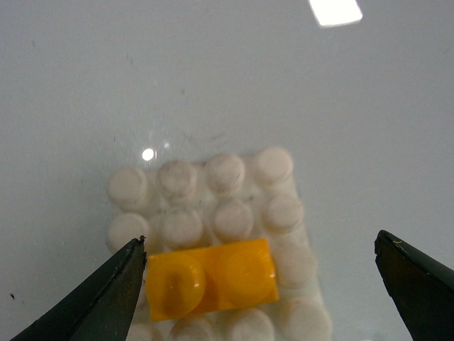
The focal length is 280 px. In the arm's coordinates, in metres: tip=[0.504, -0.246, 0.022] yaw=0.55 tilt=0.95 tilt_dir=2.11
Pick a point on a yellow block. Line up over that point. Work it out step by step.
Yellow block: pixel (230, 276)
Where the gripper would land: (243, 250)
Gap right in the picture ≈ -0.006 m
Gap up in the picture ≈ -0.012 m
Picture right, in the arm's axes = (cos(yaw), sin(yaw)) = (cos(0.55), sin(0.55)) = (0.853, 0.523)
Picture up, in the arm's axes = (-sin(yaw), cos(yaw)) = (-0.523, 0.853)
Move = gap right * picture right + gap up * picture up = -0.006 * (0.853, 0.523) + (-0.012) * (-0.523, 0.853) = (0.001, -0.013) m
New position = tip + move = (0.504, -0.246) + (0.001, -0.013) = (0.505, -0.259) m
Length of the move = sqrt(0.001^2 + (-0.013)^2) = 0.013 m
Lined up before the move (within 0.02 m)? 0.013 < 0.02, so yes
